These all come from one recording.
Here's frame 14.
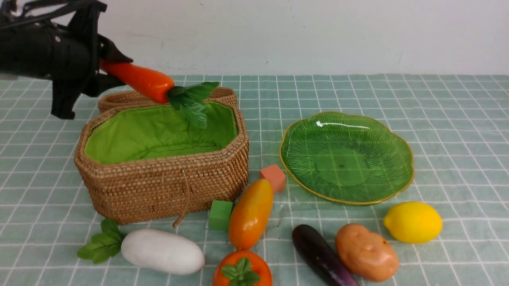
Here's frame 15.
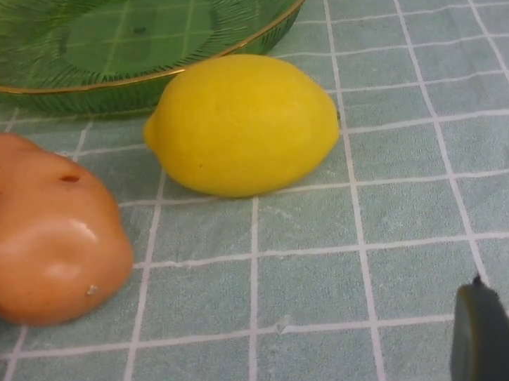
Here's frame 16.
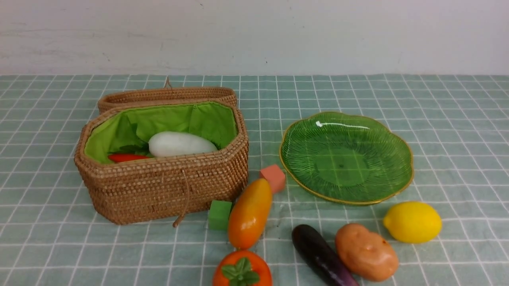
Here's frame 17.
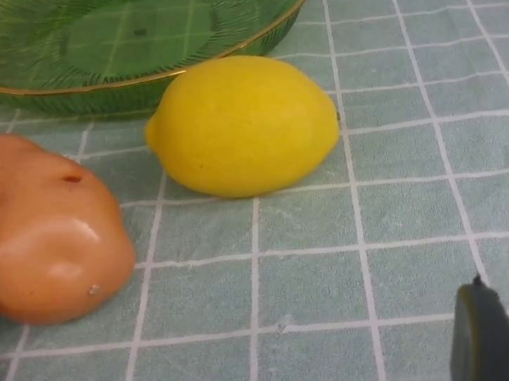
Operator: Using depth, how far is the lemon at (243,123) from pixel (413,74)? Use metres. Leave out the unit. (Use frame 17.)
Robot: 0.142
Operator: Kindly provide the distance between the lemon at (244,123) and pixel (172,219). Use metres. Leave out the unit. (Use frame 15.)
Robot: 0.065
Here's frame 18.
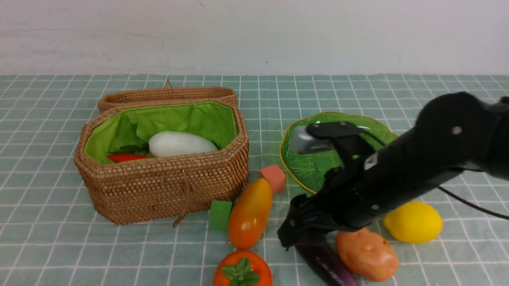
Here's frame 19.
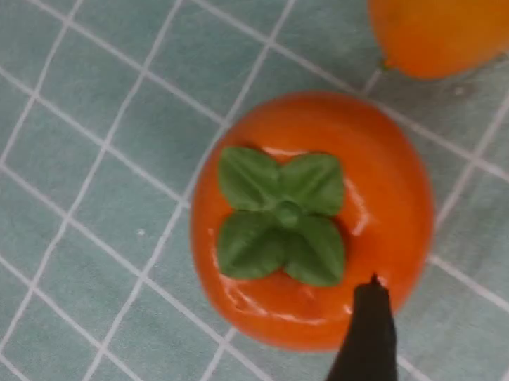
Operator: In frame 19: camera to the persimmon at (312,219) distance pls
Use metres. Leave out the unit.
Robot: 0.195
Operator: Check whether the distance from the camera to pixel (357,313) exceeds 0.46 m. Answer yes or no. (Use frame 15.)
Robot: no
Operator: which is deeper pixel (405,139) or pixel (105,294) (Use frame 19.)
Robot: pixel (105,294)
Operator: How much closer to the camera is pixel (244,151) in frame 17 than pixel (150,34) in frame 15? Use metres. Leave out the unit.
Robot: 0.163
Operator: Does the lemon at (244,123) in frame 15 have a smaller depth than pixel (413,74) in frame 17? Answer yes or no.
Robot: yes
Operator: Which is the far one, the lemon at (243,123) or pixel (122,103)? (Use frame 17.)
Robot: pixel (122,103)
